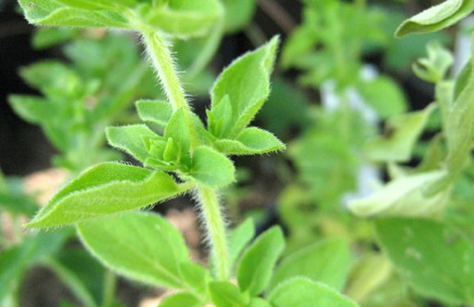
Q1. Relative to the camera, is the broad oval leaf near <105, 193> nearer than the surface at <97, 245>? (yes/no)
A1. Yes.

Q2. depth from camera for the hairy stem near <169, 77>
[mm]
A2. Around 122 mm.

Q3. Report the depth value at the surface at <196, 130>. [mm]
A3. Around 133 mm.

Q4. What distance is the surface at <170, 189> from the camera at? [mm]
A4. Around 125 mm.

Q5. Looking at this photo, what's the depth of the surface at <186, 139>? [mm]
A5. Around 127 mm.

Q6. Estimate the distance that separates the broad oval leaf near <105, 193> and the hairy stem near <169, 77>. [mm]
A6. Around 18 mm.

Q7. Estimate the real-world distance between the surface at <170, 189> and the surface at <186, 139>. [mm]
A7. Around 7 mm.

